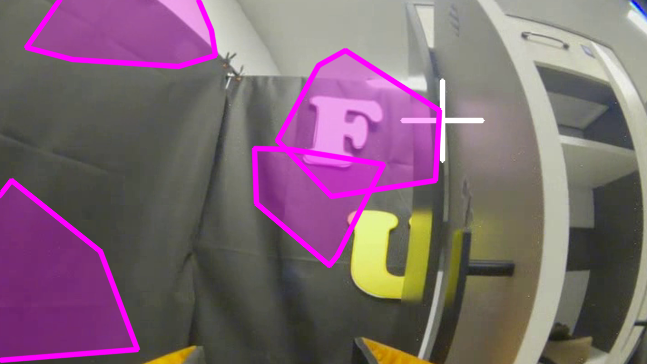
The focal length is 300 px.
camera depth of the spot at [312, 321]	83.0 cm
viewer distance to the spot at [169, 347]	73.2 cm
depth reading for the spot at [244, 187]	94.0 cm
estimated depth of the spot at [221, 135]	99.0 cm
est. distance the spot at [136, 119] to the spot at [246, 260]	60.5 cm
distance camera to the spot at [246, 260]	88.0 cm
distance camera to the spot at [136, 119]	68.1 cm
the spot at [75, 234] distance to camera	48.6 cm
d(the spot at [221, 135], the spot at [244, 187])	24.2 cm
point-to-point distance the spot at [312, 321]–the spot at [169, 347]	50.6 cm
